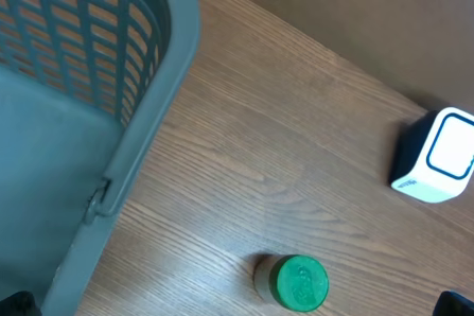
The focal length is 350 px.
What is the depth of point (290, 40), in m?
0.558
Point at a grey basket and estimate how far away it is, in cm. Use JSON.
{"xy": [25, 85], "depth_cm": 44.9}
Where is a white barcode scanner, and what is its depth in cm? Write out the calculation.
Location: (440, 146)
Endpoints: (417, 197), (456, 110)
Size in the image = sqrt((456 - 417)**2 + (197 - 110)**2) = 95 px
Real size ~ 13.7 cm
Distance = focal length * real size / size in the image = 350 * 13.7 / 95 = 50.5 cm
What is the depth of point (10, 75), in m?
0.445
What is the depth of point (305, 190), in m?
0.516
